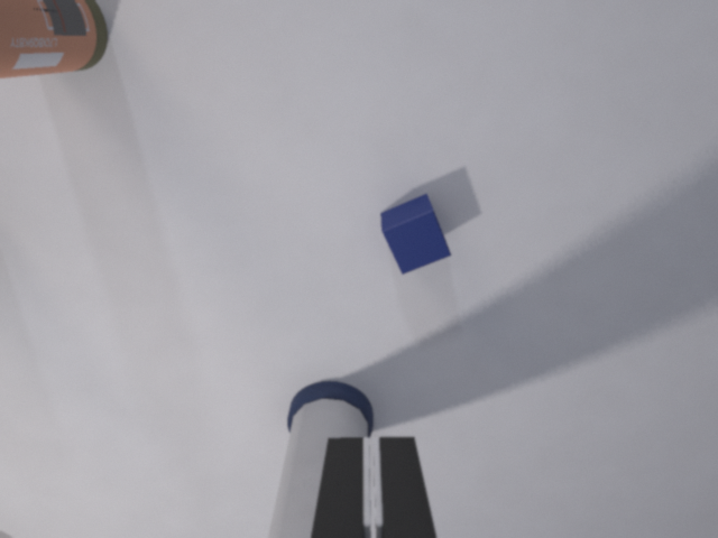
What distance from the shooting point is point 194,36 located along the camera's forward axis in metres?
0.31

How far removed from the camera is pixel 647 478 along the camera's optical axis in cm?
50.8

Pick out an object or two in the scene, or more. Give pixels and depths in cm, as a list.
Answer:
- cube (414, 234): 33.3 cm

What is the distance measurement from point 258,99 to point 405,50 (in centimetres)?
11.3

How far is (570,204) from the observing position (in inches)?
14.26

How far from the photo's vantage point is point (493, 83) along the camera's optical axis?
1.057ft

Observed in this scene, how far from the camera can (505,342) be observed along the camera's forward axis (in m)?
0.43

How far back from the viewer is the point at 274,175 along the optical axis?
357 millimetres

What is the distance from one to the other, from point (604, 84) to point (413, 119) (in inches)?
5.46

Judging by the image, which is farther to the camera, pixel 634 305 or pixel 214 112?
pixel 634 305

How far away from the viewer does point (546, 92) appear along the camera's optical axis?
0.32 meters

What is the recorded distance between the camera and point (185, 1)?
30.3cm

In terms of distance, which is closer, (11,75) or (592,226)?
(11,75)

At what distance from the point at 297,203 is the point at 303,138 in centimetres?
5.3

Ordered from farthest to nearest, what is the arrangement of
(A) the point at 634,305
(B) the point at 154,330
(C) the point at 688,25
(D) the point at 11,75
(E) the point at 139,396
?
(E) the point at 139,396 > (B) the point at 154,330 > (A) the point at 634,305 > (C) the point at 688,25 > (D) the point at 11,75

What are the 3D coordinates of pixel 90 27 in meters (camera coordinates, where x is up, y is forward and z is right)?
(0.160, 0.293, -0.178)

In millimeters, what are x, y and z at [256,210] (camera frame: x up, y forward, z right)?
(49, 371, -86)

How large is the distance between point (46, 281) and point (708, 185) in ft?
1.89
